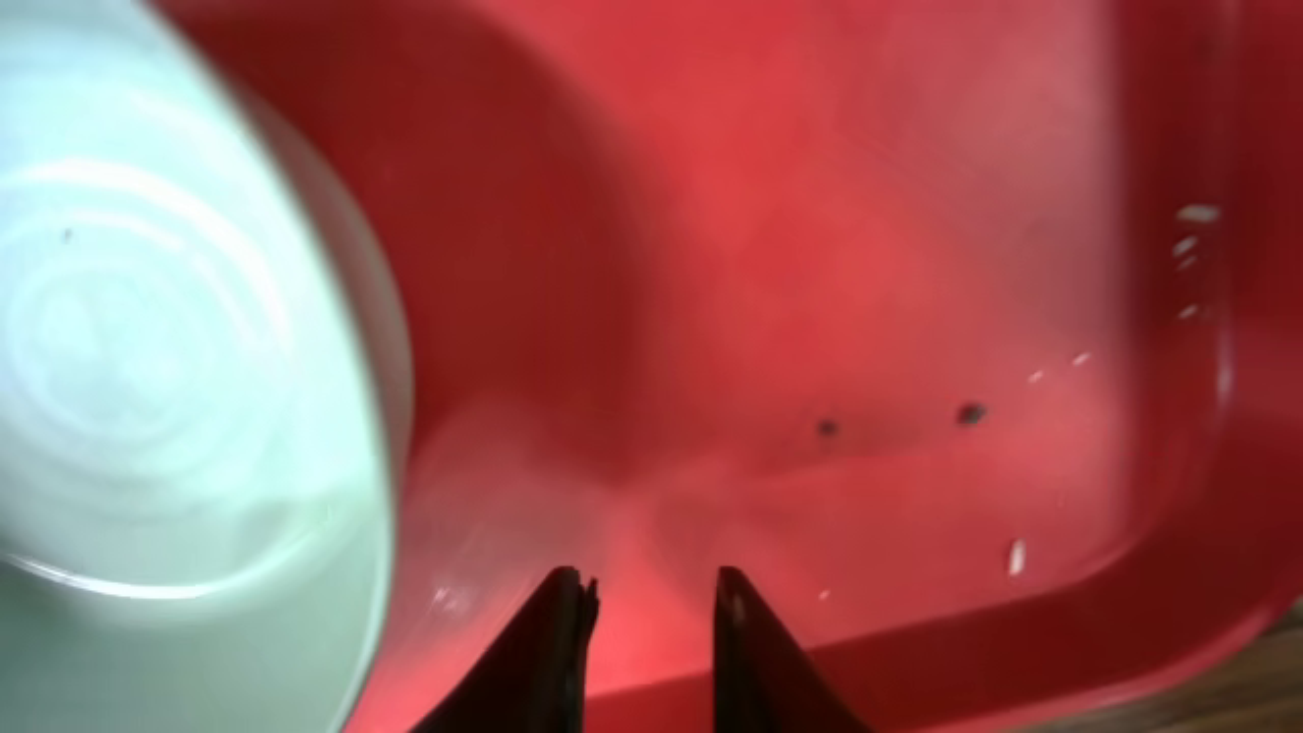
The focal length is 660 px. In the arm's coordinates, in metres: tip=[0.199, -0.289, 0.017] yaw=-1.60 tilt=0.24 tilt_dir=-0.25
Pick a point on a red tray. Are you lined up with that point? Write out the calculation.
Red tray: at (776, 224)
Spot straight below the gripper: (640, 513)
Error right in the picture ≈ 0.022 m
Error up in the picture ≈ 0.053 m
Picture right, in the arm's axes = (cos(yaw), sin(yaw)) = (cos(-1.60), sin(-1.60)) = (-0.029, -1.000)
Picture up, in the arm's axes = (-sin(yaw), cos(yaw)) = (1.000, -0.029)
Move = error right × picture right + error up × picture up = 0.022 × (-0.029, -1.000) + 0.053 × (1.000, -0.029) = (0.052, -0.024) m
Goal = tip + move = (0.199, -0.289) + (0.052, -0.024) = (0.251, -0.313) m
Distance to move = √(0.052² + (-0.024)²) = 0.057 m
Lined up (within 0.02 m)? 0.057 ≥ 0.02, so no
